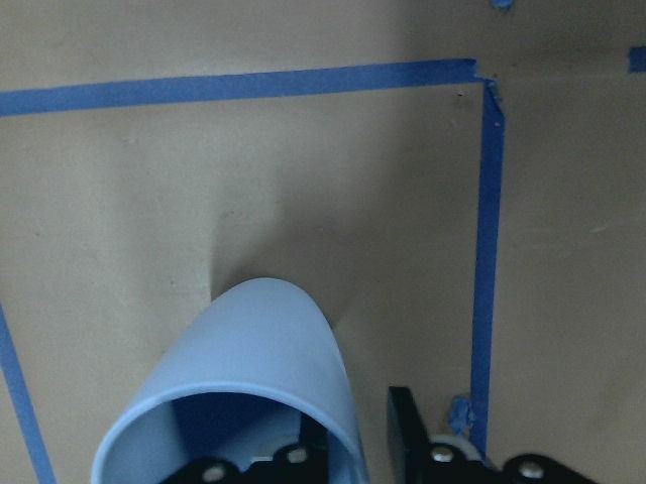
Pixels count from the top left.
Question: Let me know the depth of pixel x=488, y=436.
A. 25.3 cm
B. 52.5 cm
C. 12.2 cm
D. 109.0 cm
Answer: A

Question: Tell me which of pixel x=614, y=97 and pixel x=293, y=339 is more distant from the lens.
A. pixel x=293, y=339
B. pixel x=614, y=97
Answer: B

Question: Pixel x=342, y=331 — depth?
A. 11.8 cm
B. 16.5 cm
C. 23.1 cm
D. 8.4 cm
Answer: C

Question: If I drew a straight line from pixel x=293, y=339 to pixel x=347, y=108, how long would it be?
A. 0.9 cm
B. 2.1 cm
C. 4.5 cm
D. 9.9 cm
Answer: D

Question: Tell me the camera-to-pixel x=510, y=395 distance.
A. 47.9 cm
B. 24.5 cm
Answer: B

